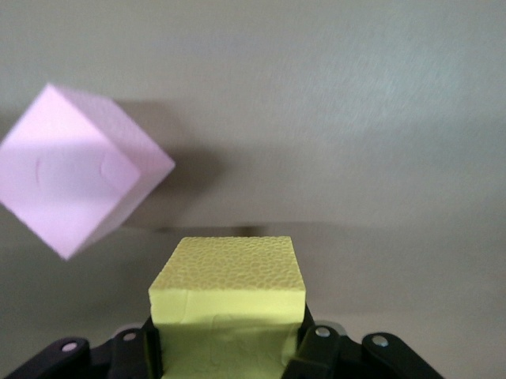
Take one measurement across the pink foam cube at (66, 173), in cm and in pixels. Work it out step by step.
Physical span ≈ 8.3 cm
Edge pixels: (22, 222), (123, 112)
Apparent span = √((123 − 22)² + (222 − 112)²) = 149 px
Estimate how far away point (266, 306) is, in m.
0.12
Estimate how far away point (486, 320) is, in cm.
21.8
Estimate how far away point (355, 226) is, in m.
0.21
